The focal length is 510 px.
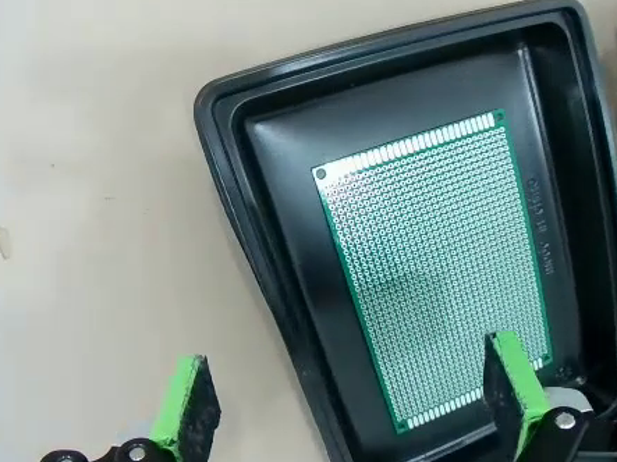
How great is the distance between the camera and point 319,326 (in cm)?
18.1

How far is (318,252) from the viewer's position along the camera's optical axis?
0.176 m

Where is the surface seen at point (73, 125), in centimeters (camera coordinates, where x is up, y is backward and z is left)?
(3.5, -15.7, 8.1)

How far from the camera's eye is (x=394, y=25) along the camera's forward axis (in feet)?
0.550

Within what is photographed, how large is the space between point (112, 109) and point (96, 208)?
3.4 cm

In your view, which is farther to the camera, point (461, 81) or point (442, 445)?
point (442, 445)

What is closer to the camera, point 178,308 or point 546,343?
point 178,308

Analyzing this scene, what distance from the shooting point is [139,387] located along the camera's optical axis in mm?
179

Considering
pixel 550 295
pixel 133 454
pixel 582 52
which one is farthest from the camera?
pixel 550 295

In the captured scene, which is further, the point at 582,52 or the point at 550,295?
the point at 550,295

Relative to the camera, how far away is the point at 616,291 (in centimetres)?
17.6

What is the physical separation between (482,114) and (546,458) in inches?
5.16

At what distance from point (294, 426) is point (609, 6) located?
226mm

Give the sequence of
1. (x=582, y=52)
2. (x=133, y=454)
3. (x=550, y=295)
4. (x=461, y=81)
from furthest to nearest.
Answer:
1. (x=550, y=295)
2. (x=461, y=81)
3. (x=582, y=52)
4. (x=133, y=454)

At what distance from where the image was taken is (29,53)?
5.88 inches

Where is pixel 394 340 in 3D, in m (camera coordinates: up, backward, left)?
(-0.042, -0.188, -0.033)

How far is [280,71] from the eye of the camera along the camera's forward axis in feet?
0.439

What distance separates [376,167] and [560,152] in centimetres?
7.5

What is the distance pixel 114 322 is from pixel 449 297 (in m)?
0.126

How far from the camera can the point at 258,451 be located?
0.629 ft

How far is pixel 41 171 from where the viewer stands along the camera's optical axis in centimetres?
15.8

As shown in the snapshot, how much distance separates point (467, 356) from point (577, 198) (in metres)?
0.079

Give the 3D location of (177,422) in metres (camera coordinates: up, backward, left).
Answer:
(-0.046, -0.112, 0.032)
